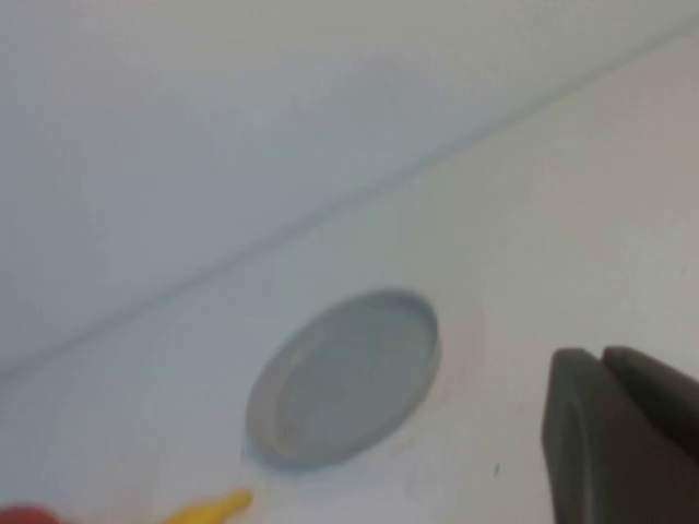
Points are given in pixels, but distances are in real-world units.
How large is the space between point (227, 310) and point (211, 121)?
22.9 cm

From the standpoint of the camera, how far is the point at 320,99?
0.776 m

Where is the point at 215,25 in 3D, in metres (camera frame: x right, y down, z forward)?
(-0.144, -0.274, 0.729)

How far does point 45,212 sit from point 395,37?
478mm

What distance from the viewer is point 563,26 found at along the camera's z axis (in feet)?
2.458

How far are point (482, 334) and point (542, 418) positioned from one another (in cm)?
10.7

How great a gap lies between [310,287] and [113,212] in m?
0.285

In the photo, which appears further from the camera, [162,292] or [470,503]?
[162,292]

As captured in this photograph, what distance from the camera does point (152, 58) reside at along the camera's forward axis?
744mm

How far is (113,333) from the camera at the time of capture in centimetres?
97.3

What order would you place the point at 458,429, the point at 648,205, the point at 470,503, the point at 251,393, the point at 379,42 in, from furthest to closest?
1. the point at 379,42
2. the point at 251,393
3. the point at 648,205
4. the point at 458,429
5. the point at 470,503

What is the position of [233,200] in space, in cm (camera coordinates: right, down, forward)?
(-14.4, -9.6, 83.4)

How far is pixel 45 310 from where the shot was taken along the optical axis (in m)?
0.922

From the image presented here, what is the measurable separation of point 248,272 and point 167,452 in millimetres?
305

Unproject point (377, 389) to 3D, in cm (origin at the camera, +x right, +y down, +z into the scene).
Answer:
(2.4, 9.1, 53.0)

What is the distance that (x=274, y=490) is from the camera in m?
0.508

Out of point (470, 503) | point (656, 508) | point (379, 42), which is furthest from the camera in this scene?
point (379, 42)

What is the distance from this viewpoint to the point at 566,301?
49.1 centimetres

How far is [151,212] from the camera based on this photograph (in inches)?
32.99

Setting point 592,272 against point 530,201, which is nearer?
point 592,272

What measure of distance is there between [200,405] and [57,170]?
1.160 feet

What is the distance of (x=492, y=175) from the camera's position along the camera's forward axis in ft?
2.335

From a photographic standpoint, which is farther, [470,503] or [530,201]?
[530,201]
